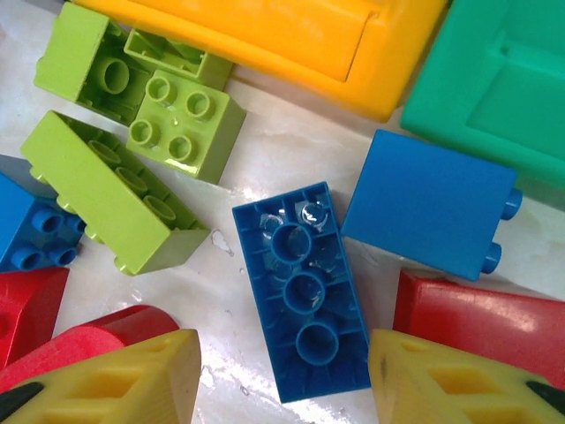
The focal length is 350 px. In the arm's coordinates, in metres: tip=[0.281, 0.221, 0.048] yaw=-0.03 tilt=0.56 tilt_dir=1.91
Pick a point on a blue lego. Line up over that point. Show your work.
Blue lego: at (314, 331)
Where the gripper would land: (298, 327)
Offset right in the image ≈ 0.004 m
Offset up in the image ≈ -0.003 m
Image right, in the arm's axes = (cos(yaw), sin(yaw)) = (cos(-0.03), sin(-0.03)) = (1.000, -0.030)
Image up, in the arm's axes = (-sin(yaw), cos(yaw)) = (0.030, 1.000)
Move = offset right × image right + offset up × image up = 0.004 × (1.000, -0.030) + (-0.003) × (0.030, 1.000) = (0.004, -0.003) m
Target = tip + move = (0.281, 0.221) + (0.004, -0.003) = (0.285, 0.218) m
Distance to move = √(0.004² + (-0.003)²) = 0.005 m
Already lined up (within 0.02 m)? 0.005 < 0.02, so yes
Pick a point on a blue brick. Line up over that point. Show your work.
Blue brick: at (40, 234)
Where the gripper would land: (298, 327)
Offset right in the image ≈ -0.097 m
Offset up in the image ≈ 0.031 m
Image right, in the arm's axes = (cos(yaw), sin(yaw)) = (cos(-0.03), sin(-0.03)) = (1.000, -0.030)
Image up, in the arm's axes = (-sin(yaw), cos(yaw)) = (0.030, 1.000)
Move = offset right × image right + offset up × image up = -0.097 × (1.000, -0.030) + 0.031 × (0.030, 1.000) = (-0.096, 0.034) m
Target = tip + move = (0.281, 0.221) + (-0.096, 0.034) = (0.185, 0.255) m
Distance to move = √((-0.096)² + 0.034²) = 0.102 m
Already lined up (within 0.02 m)? 0.102 ≥ 0.02, so no
